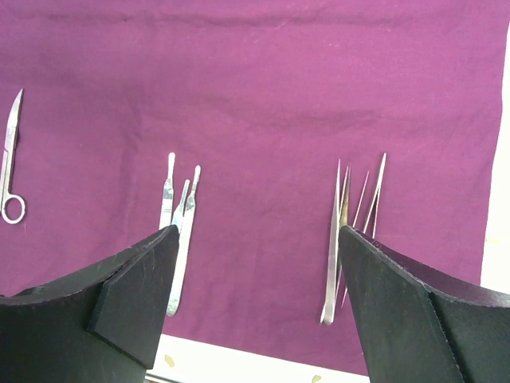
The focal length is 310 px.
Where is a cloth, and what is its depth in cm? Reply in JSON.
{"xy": [264, 91], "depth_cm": 27.6}
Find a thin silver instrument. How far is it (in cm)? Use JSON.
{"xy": [185, 238], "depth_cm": 28.0}
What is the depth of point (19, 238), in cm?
30.6
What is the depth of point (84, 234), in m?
0.296
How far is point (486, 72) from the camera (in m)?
0.252
